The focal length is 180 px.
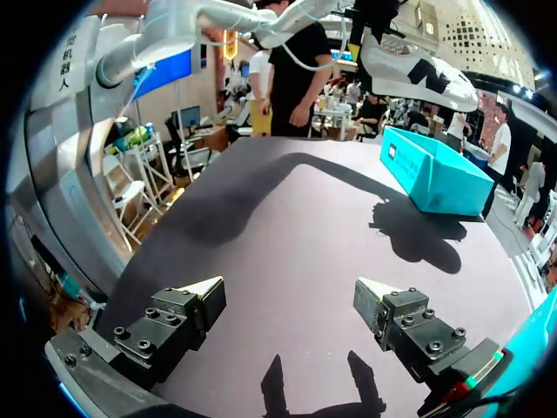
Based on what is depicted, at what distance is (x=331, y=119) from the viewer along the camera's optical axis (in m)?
3.007

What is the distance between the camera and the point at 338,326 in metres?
0.197

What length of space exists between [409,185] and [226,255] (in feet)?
1.640

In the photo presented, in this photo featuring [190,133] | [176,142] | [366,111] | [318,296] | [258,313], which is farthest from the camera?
[366,111]

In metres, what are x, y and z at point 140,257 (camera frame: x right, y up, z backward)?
(-0.294, -0.084, -0.264)

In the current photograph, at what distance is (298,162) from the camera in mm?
599

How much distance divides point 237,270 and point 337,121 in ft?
11.106

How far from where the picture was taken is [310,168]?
562 mm

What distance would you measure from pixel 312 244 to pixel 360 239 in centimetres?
9.3

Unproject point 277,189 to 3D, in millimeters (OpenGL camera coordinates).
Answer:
(-34, 63, -457)

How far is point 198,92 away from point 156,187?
3079 mm

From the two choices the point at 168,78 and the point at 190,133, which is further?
the point at 190,133

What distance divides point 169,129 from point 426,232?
1865 mm

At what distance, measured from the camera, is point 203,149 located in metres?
1.397

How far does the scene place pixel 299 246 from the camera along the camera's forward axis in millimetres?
308

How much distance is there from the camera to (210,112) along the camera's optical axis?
3873 mm

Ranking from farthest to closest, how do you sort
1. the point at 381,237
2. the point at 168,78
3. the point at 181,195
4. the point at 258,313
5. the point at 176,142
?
the point at 176,142
the point at 168,78
the point at 181,195
the point at 381,237
the point at 258,313

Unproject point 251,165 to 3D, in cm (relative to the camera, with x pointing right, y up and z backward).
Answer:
(-12.6, 15.8, -57.5)

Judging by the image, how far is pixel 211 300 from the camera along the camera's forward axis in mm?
83

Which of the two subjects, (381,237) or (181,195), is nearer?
(381,237)

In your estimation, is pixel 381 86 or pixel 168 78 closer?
pixel 381 86

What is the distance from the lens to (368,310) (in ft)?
0.275

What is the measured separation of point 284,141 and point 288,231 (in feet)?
1.945
